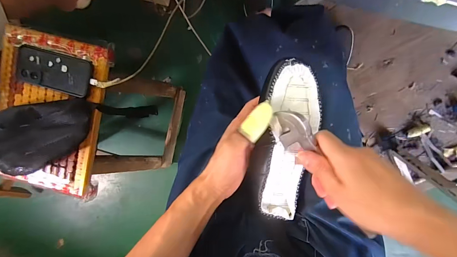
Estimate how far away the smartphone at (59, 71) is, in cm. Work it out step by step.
Opposite edges: (16, 58), (91, 78)
True size parallel to the image plane ≈ 16.8 cm
Size in the image = √((91 - 16)² + (78 - 58)²) = 78 px
Focal length ≈ 250 px
Depth = focal length · true size / size in the image = 250 · 16.8 / 78 = 53.8 cm
